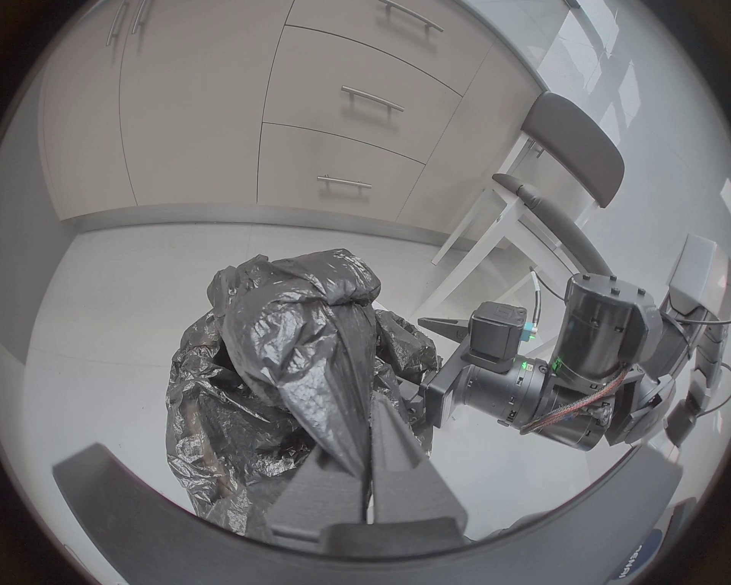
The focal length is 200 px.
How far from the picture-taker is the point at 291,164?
1.393 ft

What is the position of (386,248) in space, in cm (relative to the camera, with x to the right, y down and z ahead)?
(8.3, -17.4, 75.9)

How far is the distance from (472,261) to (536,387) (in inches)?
12.44

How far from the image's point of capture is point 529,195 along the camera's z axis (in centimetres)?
23.7

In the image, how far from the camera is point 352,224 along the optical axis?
0.71 meters

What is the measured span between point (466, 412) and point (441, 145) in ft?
2.47

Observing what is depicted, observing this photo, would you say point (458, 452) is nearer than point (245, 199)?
Yes

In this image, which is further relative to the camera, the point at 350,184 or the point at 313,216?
the point at 313,216

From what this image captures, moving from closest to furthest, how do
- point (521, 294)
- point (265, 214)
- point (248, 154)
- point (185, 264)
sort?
point (248, 154)
point (185, 264)
point (265, 214)
point (521, 294)

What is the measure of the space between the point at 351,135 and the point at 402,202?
0.28 meters

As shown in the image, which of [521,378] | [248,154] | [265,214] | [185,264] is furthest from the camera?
[265,214]

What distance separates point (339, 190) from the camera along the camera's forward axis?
1.724 ft

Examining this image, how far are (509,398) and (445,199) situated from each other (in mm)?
693

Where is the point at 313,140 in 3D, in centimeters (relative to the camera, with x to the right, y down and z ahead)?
(-12.4, -36.4, 39.0)

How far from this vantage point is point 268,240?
1.872ft

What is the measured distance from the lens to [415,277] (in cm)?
71.8

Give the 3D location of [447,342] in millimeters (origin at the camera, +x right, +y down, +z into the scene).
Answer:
(260, 160, 585)

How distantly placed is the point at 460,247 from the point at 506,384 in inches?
37.86

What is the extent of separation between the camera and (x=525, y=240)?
11.43 inches

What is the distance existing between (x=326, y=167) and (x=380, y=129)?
17.0 centimetres

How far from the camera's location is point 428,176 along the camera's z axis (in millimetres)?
546

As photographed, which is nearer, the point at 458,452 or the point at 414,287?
the point at 458,452

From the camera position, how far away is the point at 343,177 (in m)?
0.50
